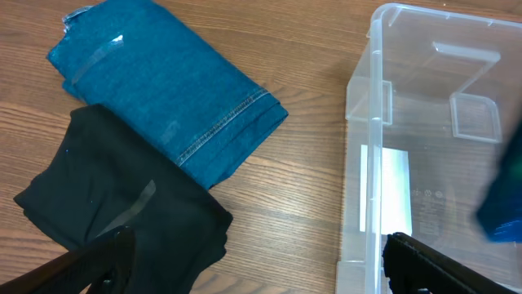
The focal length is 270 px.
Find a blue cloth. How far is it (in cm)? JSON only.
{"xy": [139, 66], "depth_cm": 35.3}
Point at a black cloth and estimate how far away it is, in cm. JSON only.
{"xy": [109, 184], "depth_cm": 31.4}
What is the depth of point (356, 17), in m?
0.473
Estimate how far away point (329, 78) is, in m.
0.429
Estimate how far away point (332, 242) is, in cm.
35.0
